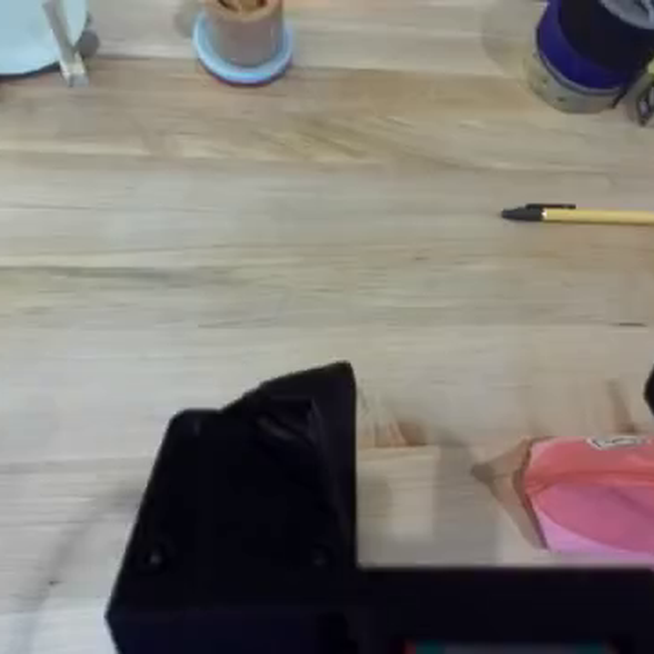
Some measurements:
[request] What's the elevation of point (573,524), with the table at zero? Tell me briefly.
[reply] Its height is 1.6 in.
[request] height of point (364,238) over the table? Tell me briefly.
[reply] Its height is 0.0 in.
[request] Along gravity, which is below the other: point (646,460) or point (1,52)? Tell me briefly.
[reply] Point (1,52) is lower.
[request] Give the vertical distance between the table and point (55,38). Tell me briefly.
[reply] Its height is 1.5 in.
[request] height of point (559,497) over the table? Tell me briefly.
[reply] It's 2.2 in up.
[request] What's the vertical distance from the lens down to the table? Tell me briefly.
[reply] It's 18.4 in up.
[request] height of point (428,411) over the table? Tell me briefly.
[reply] Its height is 0.0 in.
